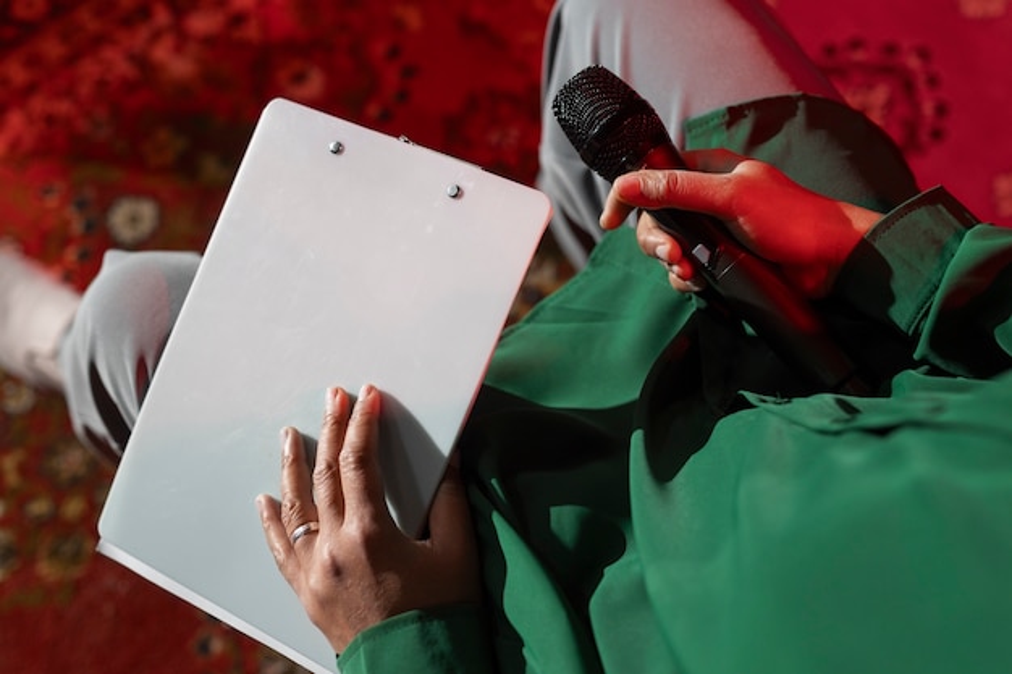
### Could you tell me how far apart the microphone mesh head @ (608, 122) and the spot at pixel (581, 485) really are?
9.3 in

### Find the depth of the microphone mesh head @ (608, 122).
28.7 in

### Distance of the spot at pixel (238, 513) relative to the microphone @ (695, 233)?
13.5 in

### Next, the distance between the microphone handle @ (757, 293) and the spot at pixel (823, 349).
2.1 in

